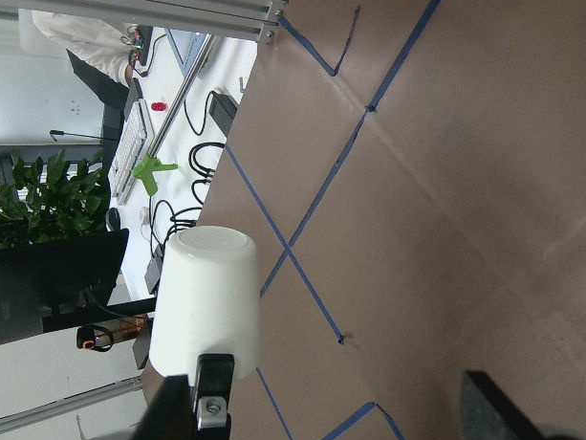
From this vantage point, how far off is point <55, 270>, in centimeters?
~105.9 cm

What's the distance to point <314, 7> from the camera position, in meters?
~0.559 m

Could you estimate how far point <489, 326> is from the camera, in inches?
~16.5 in

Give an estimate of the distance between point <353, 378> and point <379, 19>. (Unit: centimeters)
~43.6 cm

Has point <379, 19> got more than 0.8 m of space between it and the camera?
No

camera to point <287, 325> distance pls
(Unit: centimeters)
~69.2 cm

